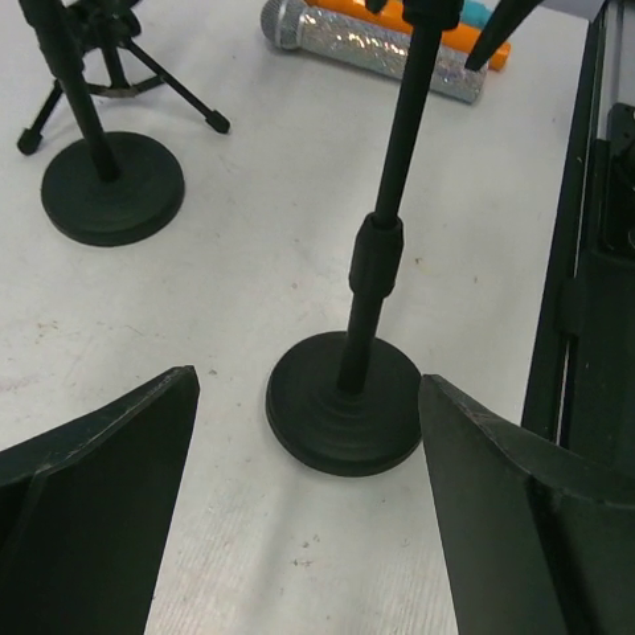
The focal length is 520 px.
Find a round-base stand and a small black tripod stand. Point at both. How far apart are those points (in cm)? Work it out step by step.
Round-base stand: at (101, 212), depth ≈ 41.1 cm
Small black tripod stand: at (103, 25), depth ≈ 41.1 cm
Offset across the image ≈ 15.0 cm
Depth offset = 41.1 - 41.1 = 0.0 cm
Straight-line distance = √(offset across the image² + depth offset²) = √(15.0² + 0.0²) = 15.0 cm
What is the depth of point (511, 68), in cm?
56.1
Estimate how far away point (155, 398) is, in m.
0.118
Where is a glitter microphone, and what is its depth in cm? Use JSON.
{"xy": [294, 25], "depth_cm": 50.9}
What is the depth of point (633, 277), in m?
0.443
